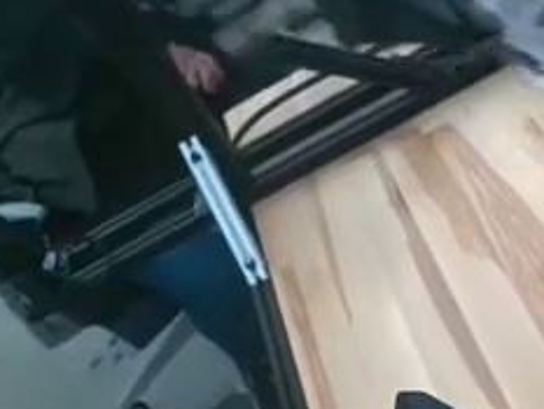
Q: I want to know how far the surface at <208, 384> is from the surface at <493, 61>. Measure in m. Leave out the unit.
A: 1.254
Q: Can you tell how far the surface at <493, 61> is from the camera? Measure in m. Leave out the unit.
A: 0.759
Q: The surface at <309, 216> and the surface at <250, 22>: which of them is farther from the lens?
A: surface at <309, 216>
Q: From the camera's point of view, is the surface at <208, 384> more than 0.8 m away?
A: yes
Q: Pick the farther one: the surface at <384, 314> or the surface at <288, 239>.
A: surface at <288, 239>
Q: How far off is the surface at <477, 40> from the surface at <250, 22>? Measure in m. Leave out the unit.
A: 0.101
